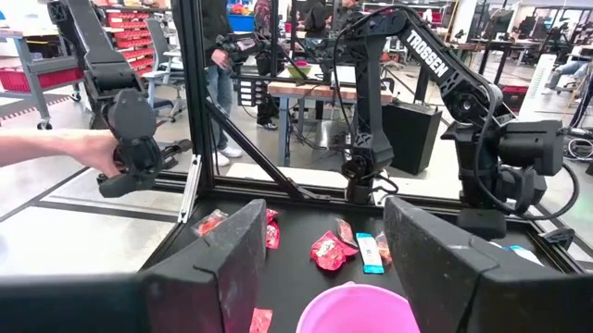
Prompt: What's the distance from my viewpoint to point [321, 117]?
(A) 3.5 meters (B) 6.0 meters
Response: (A)

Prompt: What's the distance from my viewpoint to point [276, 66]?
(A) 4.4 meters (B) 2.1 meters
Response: (B)

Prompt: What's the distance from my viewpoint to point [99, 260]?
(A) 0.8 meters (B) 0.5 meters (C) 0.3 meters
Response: (B)

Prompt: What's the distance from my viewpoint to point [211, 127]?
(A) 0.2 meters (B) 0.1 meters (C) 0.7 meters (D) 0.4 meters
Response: (C)

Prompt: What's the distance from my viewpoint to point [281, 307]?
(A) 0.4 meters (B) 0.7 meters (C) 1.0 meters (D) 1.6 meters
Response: (A)

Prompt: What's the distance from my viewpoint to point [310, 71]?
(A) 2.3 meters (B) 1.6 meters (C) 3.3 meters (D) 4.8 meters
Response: (A)

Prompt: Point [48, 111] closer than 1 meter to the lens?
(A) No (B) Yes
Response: (A)

